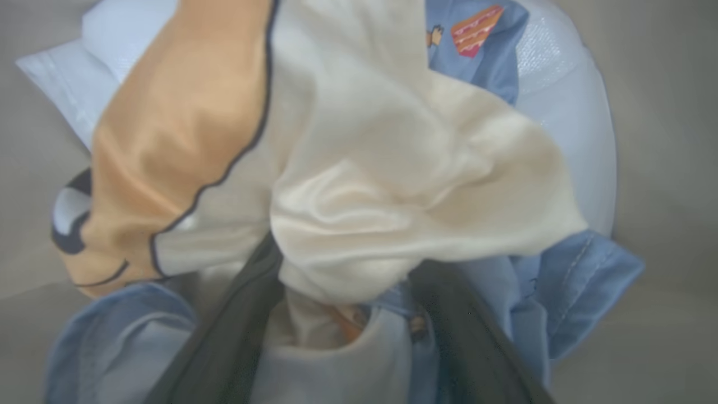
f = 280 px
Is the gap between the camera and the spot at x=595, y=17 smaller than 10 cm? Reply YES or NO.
NO.
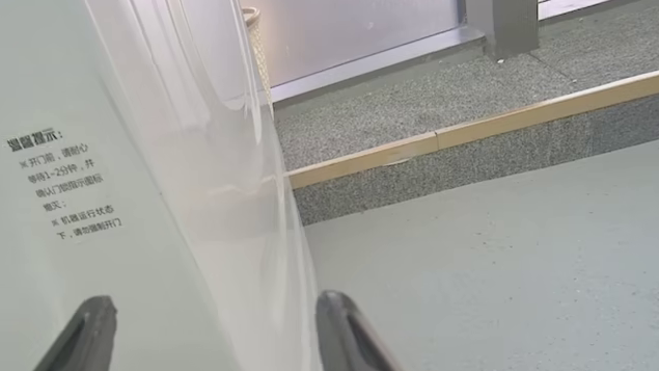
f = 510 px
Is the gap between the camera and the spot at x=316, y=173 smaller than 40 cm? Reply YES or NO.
NO.
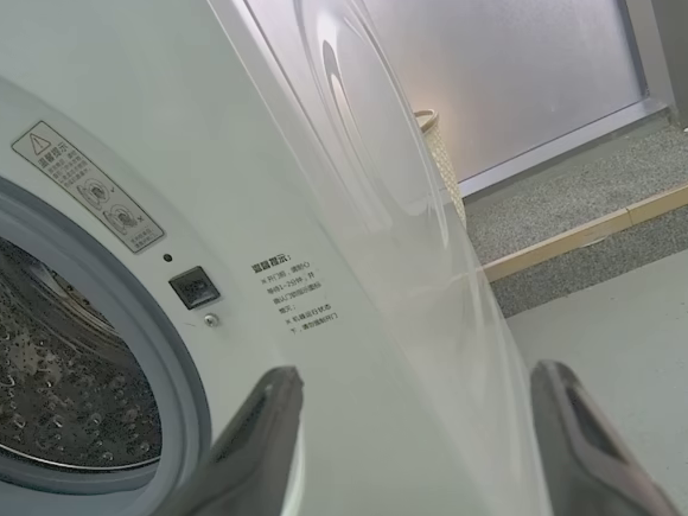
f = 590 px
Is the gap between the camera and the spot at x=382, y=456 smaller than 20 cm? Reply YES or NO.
NO.
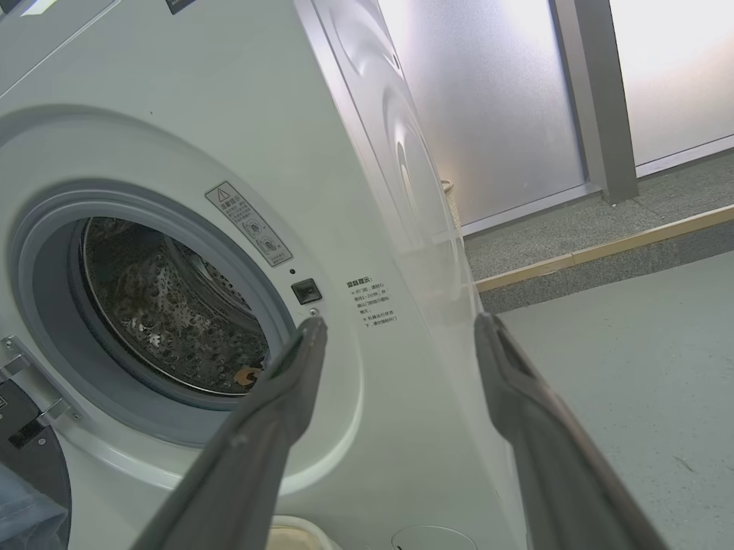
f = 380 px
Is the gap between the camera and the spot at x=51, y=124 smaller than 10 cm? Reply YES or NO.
NO.
